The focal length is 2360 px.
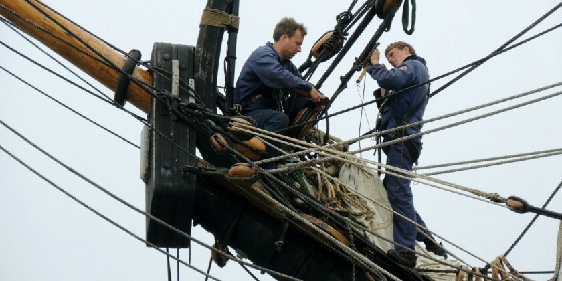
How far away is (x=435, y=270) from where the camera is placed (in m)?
18.9

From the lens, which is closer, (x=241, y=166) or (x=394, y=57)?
(x=241, y=166)

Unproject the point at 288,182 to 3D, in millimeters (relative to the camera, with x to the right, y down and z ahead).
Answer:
(54, 321, 18125)

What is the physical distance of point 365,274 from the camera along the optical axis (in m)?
18.5

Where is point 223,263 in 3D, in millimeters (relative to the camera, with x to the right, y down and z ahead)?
(-470, 997, 19156)

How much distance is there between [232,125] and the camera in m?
17.4

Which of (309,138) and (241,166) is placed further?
(309,138)

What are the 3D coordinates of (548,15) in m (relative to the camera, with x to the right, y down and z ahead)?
(1.97, -0.92, 17.36)

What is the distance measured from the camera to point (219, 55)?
1852cm

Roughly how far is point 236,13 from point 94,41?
1.21 m

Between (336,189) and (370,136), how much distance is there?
1.80m

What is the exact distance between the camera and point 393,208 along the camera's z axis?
1912 centimetres

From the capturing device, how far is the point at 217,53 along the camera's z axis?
18.5m

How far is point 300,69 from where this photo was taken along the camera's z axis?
20719 mm

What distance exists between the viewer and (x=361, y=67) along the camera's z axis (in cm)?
1966

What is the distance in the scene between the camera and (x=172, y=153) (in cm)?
1747

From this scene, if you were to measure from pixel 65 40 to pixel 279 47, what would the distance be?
1871 mm

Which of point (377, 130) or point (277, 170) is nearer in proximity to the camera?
point (277, 170)

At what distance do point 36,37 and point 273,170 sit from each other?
2.37 meters

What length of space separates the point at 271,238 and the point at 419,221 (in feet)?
8.02

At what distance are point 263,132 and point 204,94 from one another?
102cm
